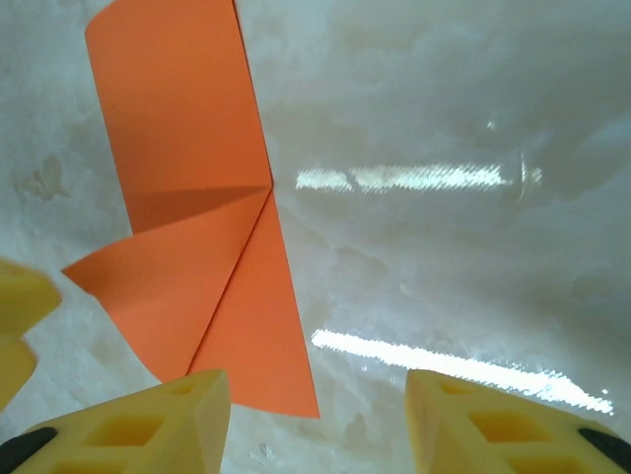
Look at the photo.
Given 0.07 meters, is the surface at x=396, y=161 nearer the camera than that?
No

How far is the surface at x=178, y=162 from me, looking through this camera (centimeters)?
Approx. 17.2 centimeters

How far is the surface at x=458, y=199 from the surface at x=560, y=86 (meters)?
Approx. 0.037 meters

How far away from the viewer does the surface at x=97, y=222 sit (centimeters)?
Approx. 21.9 centimeters

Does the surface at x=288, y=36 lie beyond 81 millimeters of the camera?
Yes

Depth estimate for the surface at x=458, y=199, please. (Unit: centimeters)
Approx. 11.2 centimeters

